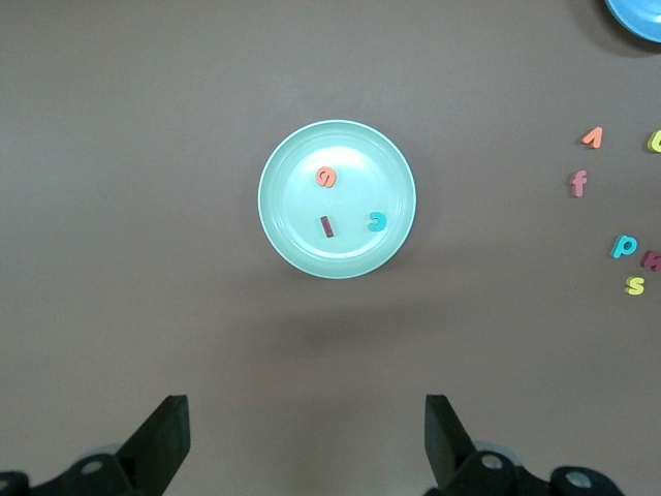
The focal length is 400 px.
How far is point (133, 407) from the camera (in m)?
0.59
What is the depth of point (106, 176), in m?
0.53
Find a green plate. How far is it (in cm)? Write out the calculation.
Position in the image: (338, 231)
Edges: (337, 120), (337, 278)
Apparent size = 278 − 120 = 158 px
Real size ≈ 19.7 cm
Depth = focal length × real size ÷ apparent size = 400 × 19.7 ÷ 158 = 49.9 cm
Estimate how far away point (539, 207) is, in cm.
52.1
